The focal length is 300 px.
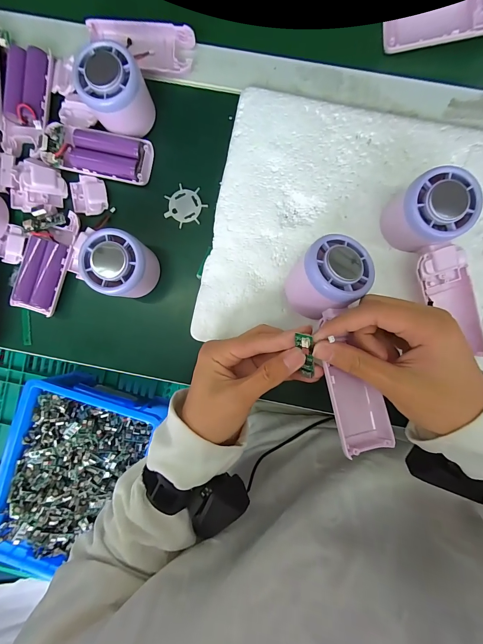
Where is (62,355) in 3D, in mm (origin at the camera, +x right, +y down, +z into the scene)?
(-187, 35, 310)

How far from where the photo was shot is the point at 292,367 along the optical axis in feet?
0.77

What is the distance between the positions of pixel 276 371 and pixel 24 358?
671 mm

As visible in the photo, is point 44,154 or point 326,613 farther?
point 44,154

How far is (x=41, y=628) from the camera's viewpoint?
0.733ft

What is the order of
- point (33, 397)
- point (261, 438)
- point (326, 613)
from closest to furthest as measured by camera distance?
point (326, 613) → point (261, 438) → point (33, 397)

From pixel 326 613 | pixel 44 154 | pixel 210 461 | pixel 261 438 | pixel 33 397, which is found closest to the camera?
pixel 326 613

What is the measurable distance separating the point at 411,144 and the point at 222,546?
1.345ft

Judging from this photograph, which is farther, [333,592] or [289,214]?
[289,214]

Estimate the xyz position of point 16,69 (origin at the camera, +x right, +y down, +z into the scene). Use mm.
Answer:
(-217, -243, 286)

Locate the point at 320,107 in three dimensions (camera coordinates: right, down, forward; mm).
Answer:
(75, -204, 283)

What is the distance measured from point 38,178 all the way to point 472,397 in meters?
0.40

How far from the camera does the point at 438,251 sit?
0.817 feet

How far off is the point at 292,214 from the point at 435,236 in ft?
0.41

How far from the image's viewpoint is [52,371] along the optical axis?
667 millimetres

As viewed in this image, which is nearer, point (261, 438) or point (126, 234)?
point (126, 234)

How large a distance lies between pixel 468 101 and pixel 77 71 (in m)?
0.36

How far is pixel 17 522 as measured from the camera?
551mm

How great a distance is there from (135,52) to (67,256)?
0.693 feet

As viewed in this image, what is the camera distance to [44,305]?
0.953 feet

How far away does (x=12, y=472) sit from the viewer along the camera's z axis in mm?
546

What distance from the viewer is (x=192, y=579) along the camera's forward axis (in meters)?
0.24

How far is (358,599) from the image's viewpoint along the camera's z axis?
184 mm
